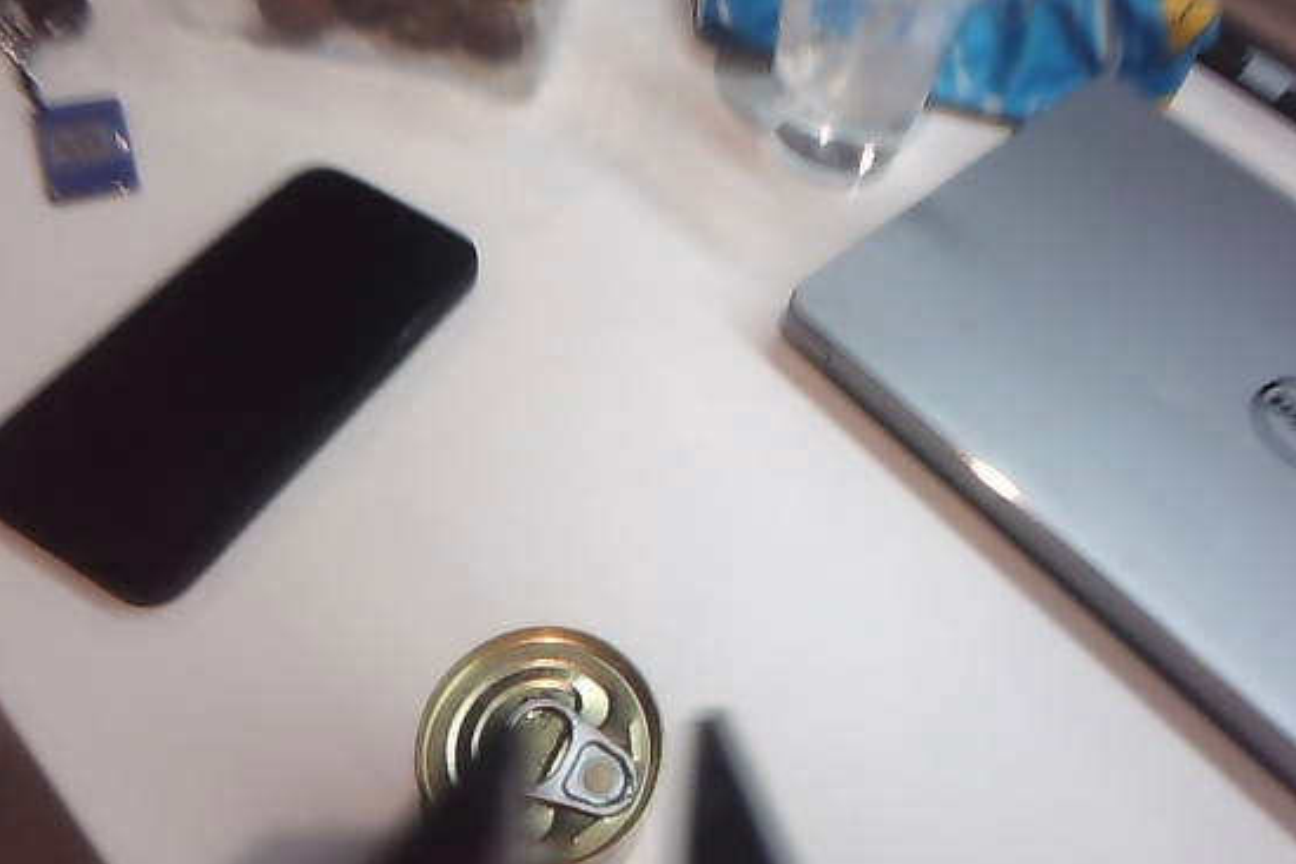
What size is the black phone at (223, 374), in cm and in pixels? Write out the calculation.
Real span ~ 16.0 cm
Edge pixels: (49, 549), (398, 201)
Span in pixels = sqrt((398 - 49)**2 + (549 - 201)**2) = 493 px
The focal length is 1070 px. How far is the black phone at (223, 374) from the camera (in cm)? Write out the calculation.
Depth = focal length * real span / span in pixels = 1070 * 16.0 / 493 = 34.7 cm
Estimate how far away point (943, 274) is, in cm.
40.7
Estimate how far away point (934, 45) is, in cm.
39.8
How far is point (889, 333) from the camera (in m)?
0.387
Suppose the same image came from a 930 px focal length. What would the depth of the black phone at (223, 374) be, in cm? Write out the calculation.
Depth = focal length * real span / span in pixels = 930 * 16.0 / 493 = 30.2 cm
